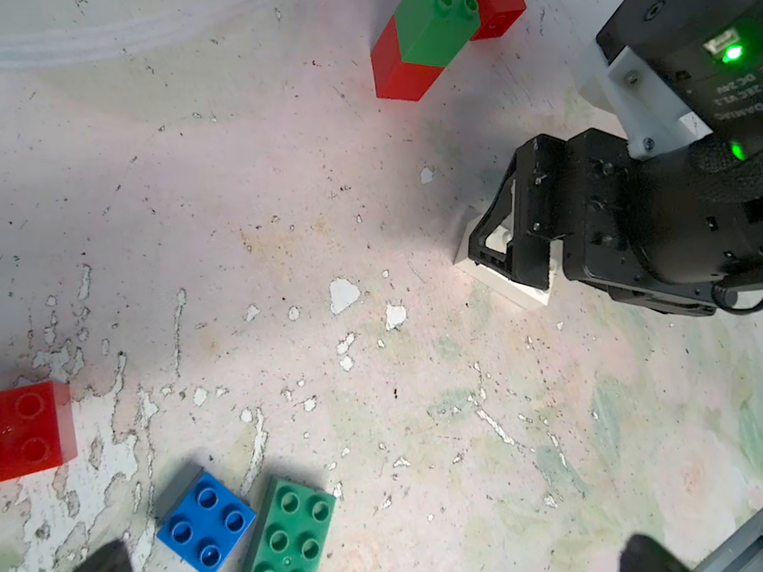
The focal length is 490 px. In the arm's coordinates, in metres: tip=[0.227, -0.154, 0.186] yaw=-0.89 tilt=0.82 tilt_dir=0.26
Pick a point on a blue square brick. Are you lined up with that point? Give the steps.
Blue square brick: pixel (205, 526)
Spot straight below the gripper: (238, 461)
Gap right in the image ≈ -0.015 m
Gap up in the image ≈ -0.024 m
Image right, in the arm's axes = (cos(yaw), sin(yaw)) = (cos(-0.89), sin(-0.89)) = (0.629, -0.777)
Image up, in the arm's axes = (-sin(yaw), cos(yaw)) = (0.777, 0.629)
Move = gap right × image right + gap up × image up = -0.015 × (0.629, -0.777) + (-0.024) × (0.777, 0.629) = (-0.028, -0.003) m
Target = tip + move = (0.227, -0.154) + (-0.028, -0.003) = (0.199, -0.157) m
Length of the move = √((-0.028)² + (-0.003)²) = 0.028 m
Lined up (within 0.02 m)? 0.028 ≥ 0.02, so no
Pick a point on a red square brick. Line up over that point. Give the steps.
Red square brick: pixel (15, 434)
Spot straight below the gripper: (238, 461)
Gap right in the image ≈ -0.090 m
Gap up in the image ≈ 0.016 m
Image right, in the arm's axes = (cos(yaw), sin(yaw)) = (cos(-0.89), sin(-0.89)) = (0.629, -0.777)
Image up, in the arm's axes = (-sin(yaw), cos(yaw)) = (0.777, 0.629)
Move = gap right × image right + gap up × image up = -0.090 × (0.629, -0.777) + 0.016 × (0.777, 0.629) = (-0.044, 0.080) m
Target = tip + move = (0.227, -0.154) + (-0.044, 0.080) = (0.183, -0.074) m
Length of the move = √((-0.044)² + 0.080²) = 0.091 m
Lined up to begin with (within 0.02 m)? 0.091 ≥ 0.02, so no
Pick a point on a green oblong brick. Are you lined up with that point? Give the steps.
Green oblong brick: pixel (284, 560)
Spot straight below the gripper: (238, 461)
Gap right in the image ≈ 0.021 m
Gap up in the image ≈ -0.040 m
Image right, in the arm's axes = (cos(yaw), sin(yaw)) = (cos(-0.89), sin(-0.89)) = (0.629, -0.777)
Image up, in the arm's axes = (-sin(yaw), cos(yaw)) = (0.777, 0.629)
Move = gap right × image right + gap up × image up = 0.021 × (0.629, -0.777) + (-0.040) × (0.777, 0.629) = (-0.018, -0.041) m
Target = tip + move = (0.227, -0.154) + (-0.018, -0.041) = (0.209, -0.195) m
Length of the move = √((-0.018)² + (-0.041)²) = 0.045 m
Lined up (within 0.02 m)? 0.045 ≥ 0.02, so no
